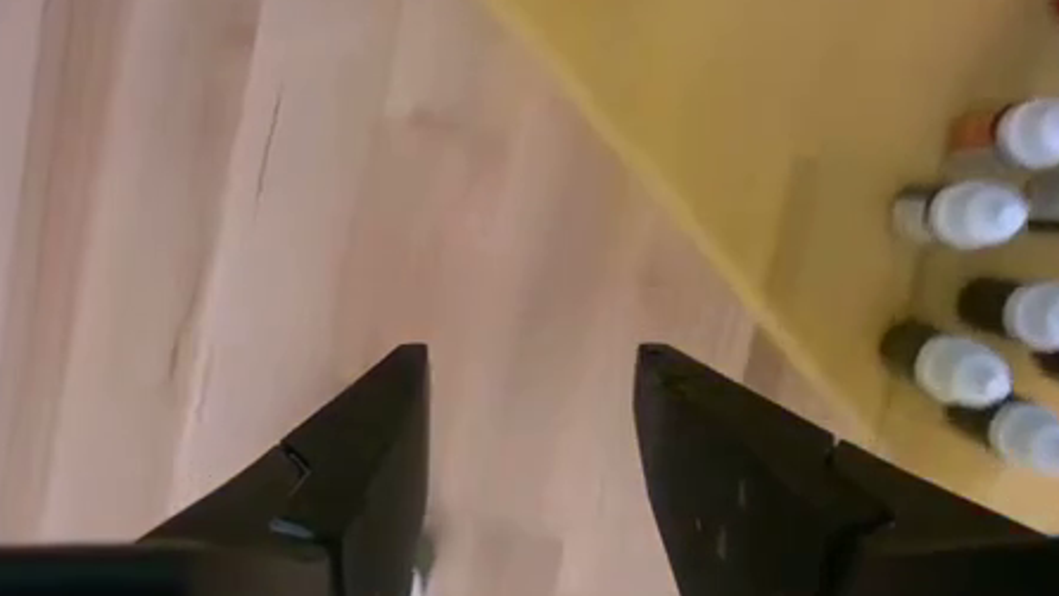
> Which side of the white-capped bottle located at (965, 214) do I nudge, right or left, so it ends up farther from the middle of the image?
(a) right (b) left
(b) left
> Does the left side of the frame lie nearer to the white-capped bottle located at (965, 214) than the right side does?
(a) no (b) yes
(a) no
